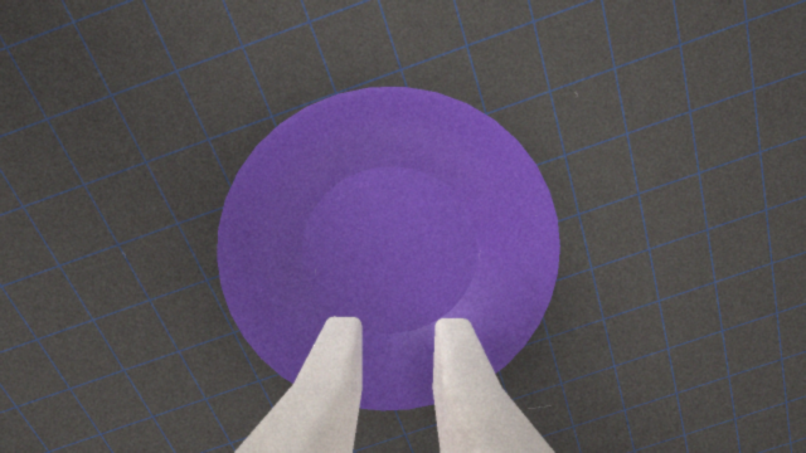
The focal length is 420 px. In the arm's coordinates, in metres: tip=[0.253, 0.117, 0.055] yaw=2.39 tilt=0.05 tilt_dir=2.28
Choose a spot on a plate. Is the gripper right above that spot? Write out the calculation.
Plate: pixel (388, 237)
Spot straight below the gripper: (390, 248)
Gap right in the image ≈ -0.001 m
Gap up in the image ≈ 0.005 m
Image right, in the arm's axes = (cos(yaw), sin(yaw)) = (cos(2.39), sin(2.39)) = (-0.731, 0.683)
Image up, in the arm's axes = (-sin(yaw), cos(yaw)) = (-0.683, -0.731)
Move = gap right × image right + gap up × image up = -0.001 × (-0.731, 0.683) + 0.005 × (-0.683, -0.731) = (-0.003, -0.004) m
New position = tip + move = (0.253, 0.117) + (-0.003, -0.004) = (0.250, 0.113) m
Length of the move = √((-0.003)² + (-0.004)²) = 0.005 m
Lined up (within 0.02 m)? 0.005 < 0.02, so yes
